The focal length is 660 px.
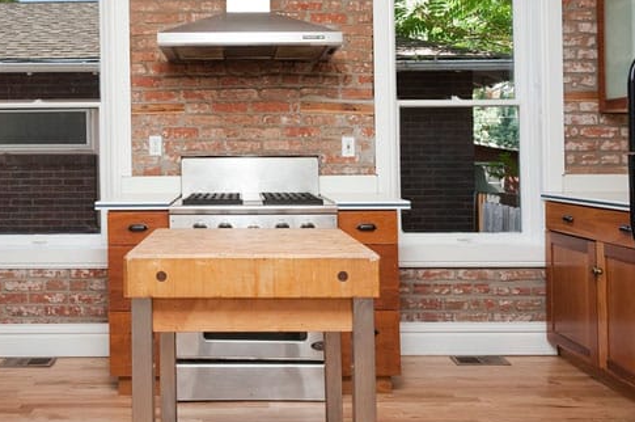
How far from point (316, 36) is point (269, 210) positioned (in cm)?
84

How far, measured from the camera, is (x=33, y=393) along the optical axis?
9.74 ft

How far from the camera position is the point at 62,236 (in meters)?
3.68

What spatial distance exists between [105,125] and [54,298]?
101cm

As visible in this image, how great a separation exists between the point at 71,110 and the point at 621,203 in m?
2.80

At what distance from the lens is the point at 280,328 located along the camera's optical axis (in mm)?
1513

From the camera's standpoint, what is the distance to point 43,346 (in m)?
3.53

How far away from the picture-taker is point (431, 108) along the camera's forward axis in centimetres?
388

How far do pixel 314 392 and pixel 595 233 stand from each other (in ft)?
4.86

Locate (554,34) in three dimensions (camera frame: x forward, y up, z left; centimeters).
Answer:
(382, 99, -131)

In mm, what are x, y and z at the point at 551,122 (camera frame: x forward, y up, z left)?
(3849, 501, -1288)

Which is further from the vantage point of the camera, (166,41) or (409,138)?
(409,138)

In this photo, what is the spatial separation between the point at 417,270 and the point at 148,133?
1.68 metres

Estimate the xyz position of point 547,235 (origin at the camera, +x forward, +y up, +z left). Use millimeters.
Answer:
(3764, -120, -1220)

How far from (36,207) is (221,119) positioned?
3.94ft

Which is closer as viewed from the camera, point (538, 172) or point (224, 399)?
point (224, 399)

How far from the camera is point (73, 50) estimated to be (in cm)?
359

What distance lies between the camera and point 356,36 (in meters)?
3.66

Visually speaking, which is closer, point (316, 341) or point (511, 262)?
point (316, 341)

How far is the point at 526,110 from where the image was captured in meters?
3.95

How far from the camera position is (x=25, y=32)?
11.6ft
